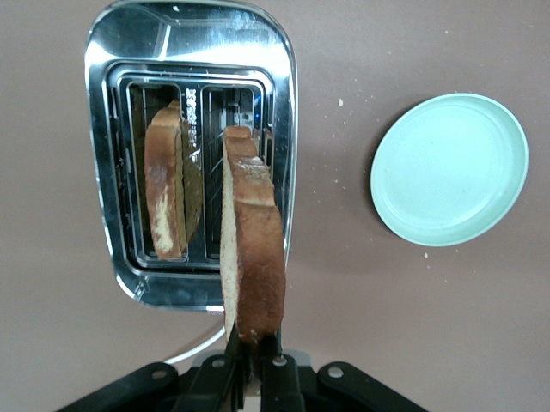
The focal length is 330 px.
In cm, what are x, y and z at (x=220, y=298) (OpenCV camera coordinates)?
(-5.0, 7.8, 29.1)

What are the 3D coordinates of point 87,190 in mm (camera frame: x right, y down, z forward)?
(-255, -26, 442)

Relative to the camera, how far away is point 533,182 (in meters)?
0.45

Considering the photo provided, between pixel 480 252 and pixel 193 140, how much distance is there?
44.9 cm

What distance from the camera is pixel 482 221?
44.9cm

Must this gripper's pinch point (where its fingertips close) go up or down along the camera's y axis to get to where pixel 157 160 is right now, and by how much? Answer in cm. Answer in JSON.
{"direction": "up", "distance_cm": 9.3}

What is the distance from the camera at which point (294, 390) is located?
0.309 feet

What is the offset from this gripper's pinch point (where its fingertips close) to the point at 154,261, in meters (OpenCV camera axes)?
(-0.093, -0.019, 0.113)

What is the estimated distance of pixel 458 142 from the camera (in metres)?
0.42

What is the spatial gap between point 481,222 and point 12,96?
0.62m

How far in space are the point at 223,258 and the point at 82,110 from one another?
346 millimetres

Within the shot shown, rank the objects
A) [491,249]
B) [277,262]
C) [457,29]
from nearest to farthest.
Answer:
[277,262]
[457,29]
[491,249]

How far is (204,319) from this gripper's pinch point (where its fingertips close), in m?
0.39

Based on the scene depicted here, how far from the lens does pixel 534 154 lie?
43.9 centimetres

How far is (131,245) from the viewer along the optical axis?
27.3cm

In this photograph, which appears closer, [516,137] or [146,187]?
[146,187]

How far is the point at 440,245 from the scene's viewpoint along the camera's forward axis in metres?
0.45

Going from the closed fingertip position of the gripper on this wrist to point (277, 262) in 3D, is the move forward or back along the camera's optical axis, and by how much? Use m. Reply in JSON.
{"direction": "back", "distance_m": 0.038}

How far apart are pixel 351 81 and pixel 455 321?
40.6 cm

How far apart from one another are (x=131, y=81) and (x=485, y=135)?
409 millimetres

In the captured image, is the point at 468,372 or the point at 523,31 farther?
the point at 468,372

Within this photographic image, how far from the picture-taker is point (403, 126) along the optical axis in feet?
1.34

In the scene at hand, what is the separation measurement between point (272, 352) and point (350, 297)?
1.331ft

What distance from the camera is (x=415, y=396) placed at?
0.58 meters

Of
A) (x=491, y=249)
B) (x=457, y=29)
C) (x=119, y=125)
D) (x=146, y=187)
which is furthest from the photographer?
(x=491, y=249)

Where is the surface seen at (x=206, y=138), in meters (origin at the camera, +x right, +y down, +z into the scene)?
(-0.053, -0.053, 0.248)
